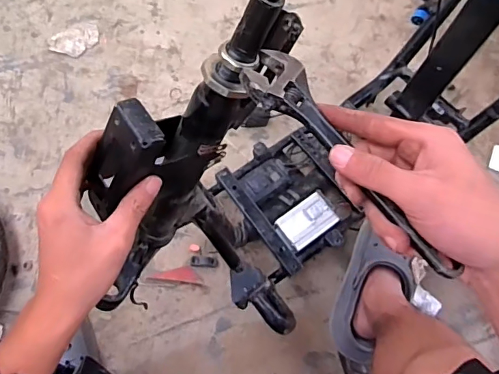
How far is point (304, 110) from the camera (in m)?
0.301
